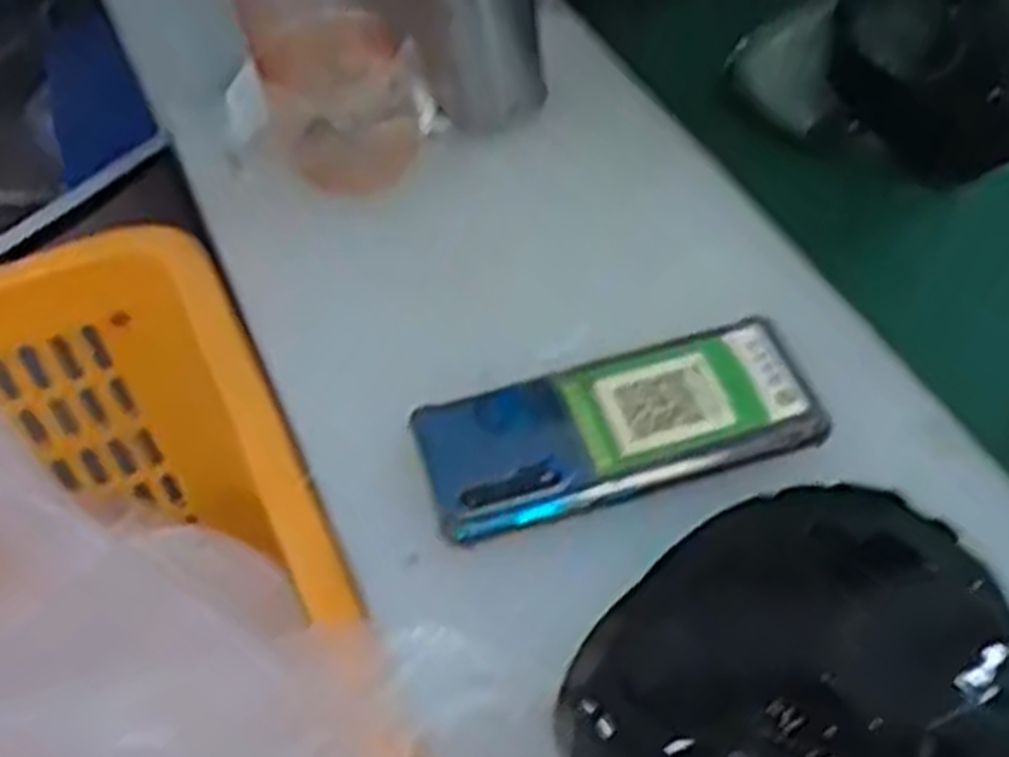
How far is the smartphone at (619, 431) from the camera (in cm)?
47.2
